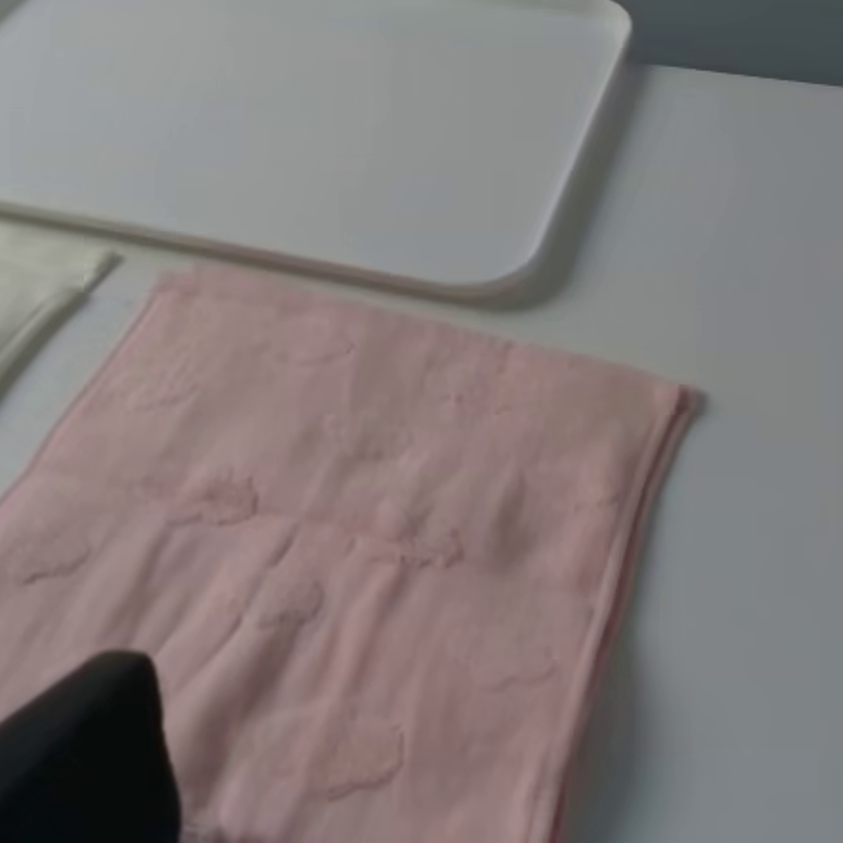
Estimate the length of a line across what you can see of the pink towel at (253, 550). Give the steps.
Real size ≈ 24.0 cm
Endpoints: (22, 477), (598, 660)
Apparent size = sqrt((598 - 22)^2 + (660 - 477)^2) = 604 px
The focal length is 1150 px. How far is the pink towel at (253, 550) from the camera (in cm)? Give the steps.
Depth = focal length * real size / apparent size = 1150 * 24.0 / 604 = 45.7 cm
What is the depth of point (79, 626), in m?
0.413
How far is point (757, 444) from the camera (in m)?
0.472
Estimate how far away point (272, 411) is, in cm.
48.1
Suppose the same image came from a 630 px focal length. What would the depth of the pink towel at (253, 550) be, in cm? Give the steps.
Depth = focal length * real size / apparent size = 630 * 24.0 / 604 = 25.0 cm
